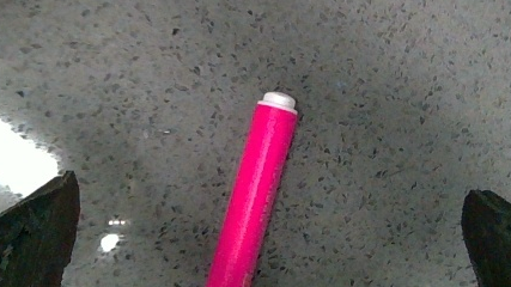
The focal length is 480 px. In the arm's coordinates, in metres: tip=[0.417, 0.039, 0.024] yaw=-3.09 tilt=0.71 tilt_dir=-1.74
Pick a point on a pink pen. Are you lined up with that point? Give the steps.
Pink pen: pixel (274, 121)
Spot straight below the gripper: (214, 186)
Offset right in the image: about 0.019 m
Offset up in the image: about 0.023 m
Image right, in the arm's axes = (cos(yaw), sin(yaw)) = (cos(-3.09), sin(-3.09)) = (-0.999, -0.052)
Image up, in the arm's axes = (-sin(yaw), cos(yaw)) = (0.052, -0.999)
Move = offset right * image right + offset up * image up = 0.019 * (-0.999, -0.052) + 0.023 * (0.052, -0.999) = (-0.018, -0.024) m
New position = tip + move = (0.417, 0.039) + (-0.018, -0.024) = (0.399, 0.015) m
Length of the move = sqrt((-0.018)^2 + (-0.024)^2) = 0.030 m
Lined up (within 0.02 m)? 0.030 >= 0.02, so no
